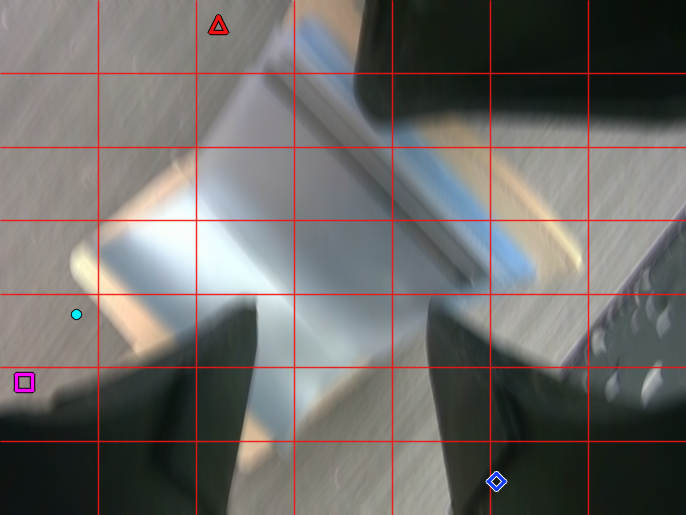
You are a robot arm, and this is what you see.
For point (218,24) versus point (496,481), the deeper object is point (218,24).
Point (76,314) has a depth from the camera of 17.8cm.
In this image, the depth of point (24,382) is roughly 17.9cm.
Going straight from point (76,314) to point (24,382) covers 3.4cm.
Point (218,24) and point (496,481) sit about 17.2cm from each other.
